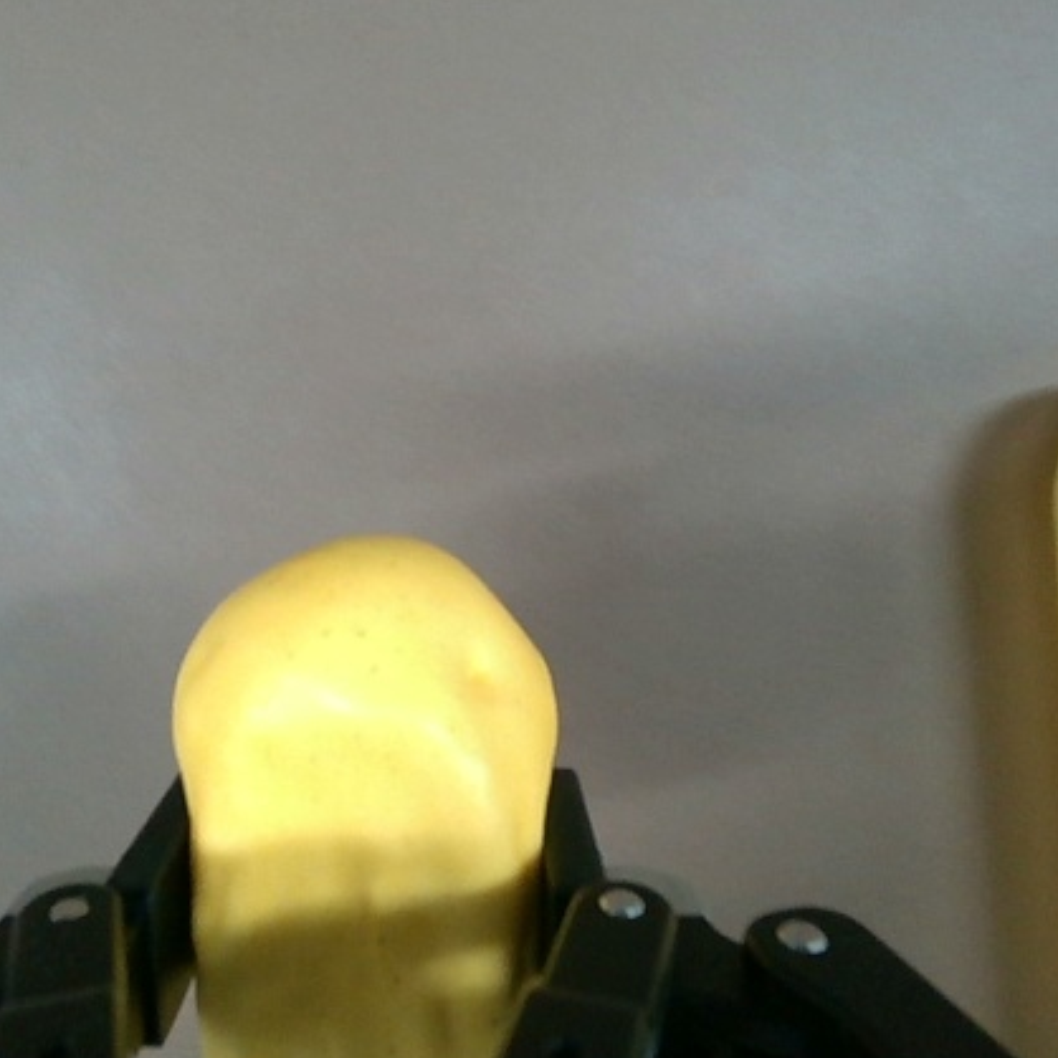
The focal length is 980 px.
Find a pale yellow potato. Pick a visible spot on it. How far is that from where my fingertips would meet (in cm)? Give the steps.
Where the fingertips would meet: at (376, 862), depth ~ 16.4 cm
Pale yellow potato: at (365, 727), depth ~ 12.2 cm
Ahead = object depth - fingertip depth = 12.2 - 16.4 = -4.2 cm
Right of the fingertips ~ 0.1 cm
Down from the fingertips ~ -3.3 cm
Total distance = sqrt(ahead**2 + right**2 + down**2) = sqrt((-4.2)**2 + 0.1**2 + (-3.3)**2) = 5.3 cm
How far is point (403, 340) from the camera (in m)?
0.285
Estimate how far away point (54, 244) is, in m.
0.278
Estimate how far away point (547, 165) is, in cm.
28.4
